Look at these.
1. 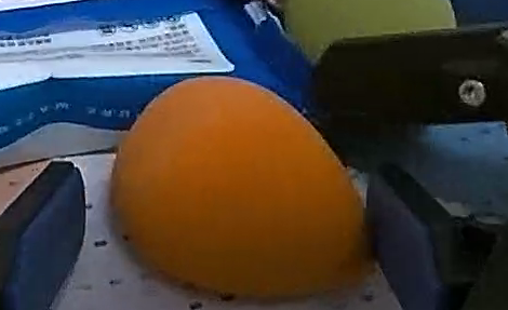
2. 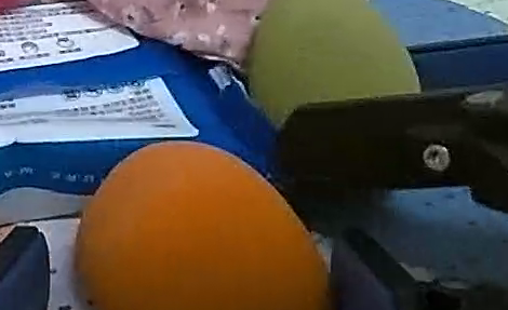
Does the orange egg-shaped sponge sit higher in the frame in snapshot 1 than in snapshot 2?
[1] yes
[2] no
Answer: [1]
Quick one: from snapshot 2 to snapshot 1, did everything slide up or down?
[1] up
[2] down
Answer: [1]
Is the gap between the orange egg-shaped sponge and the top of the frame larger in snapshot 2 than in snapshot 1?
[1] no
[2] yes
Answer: [2]
